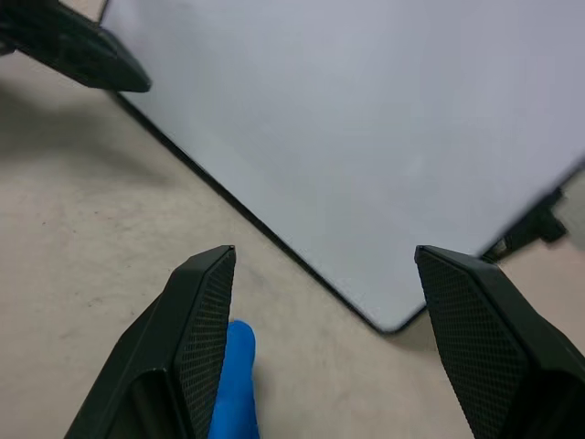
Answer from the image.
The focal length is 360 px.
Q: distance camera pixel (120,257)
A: 171 millimetres
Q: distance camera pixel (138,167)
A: 210 millimetres
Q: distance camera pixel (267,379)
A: 168 millimetres
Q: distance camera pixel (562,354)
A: 58 millimetres
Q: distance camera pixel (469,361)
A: 74 millimetres
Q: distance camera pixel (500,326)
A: 64 millimetres
